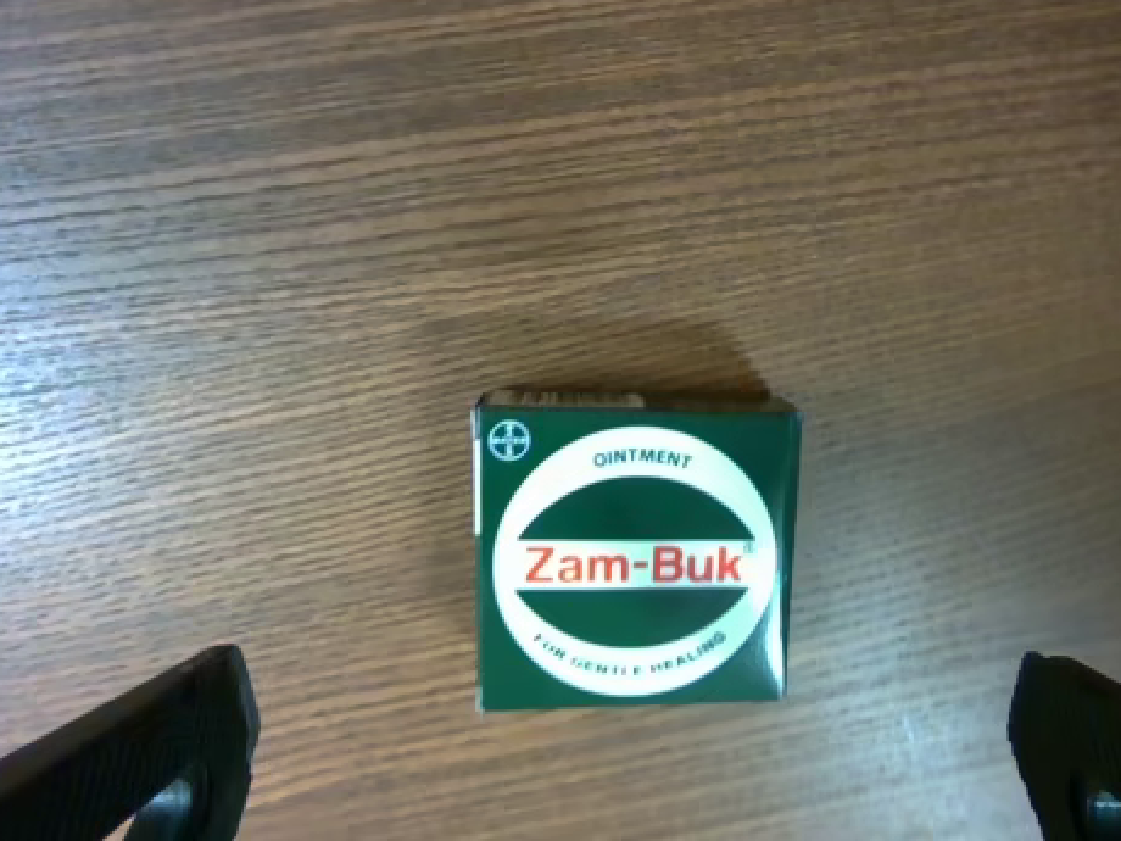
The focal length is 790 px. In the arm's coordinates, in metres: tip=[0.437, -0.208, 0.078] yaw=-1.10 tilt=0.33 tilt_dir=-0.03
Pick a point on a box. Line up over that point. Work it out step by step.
Box: pixel (637, 488)
Where the gripper would land: (603, 531)
Gap right in the picture ≈ 0.006 m
Gap up in the picture ≈ 0.008 m
Picture right, in the arm's axes = (cos(yaw), sin(yaw)) = (cos(-1.10), sin(-1.10)) = (0.454, -0.891)
Picture up, in the arm's axes = (-sin(yaw), cos(yaw)) = (0.891, 0.454)
Move = gap right × picture right + gap up × picture up = 0.006 × (0.454, -0.891) + 0.008 × (0.891, 0.454) = (0.010, -0.002) m
New position = tip + move = (0.437, -0.208) + (0.010, -0.002) = (0.447, -0.210) m
Distance to move = √(0.010² + (-0.002)²) = 0.010 m
Already lined up (within 0.02 m)? 0.010 < 0.02, so yes
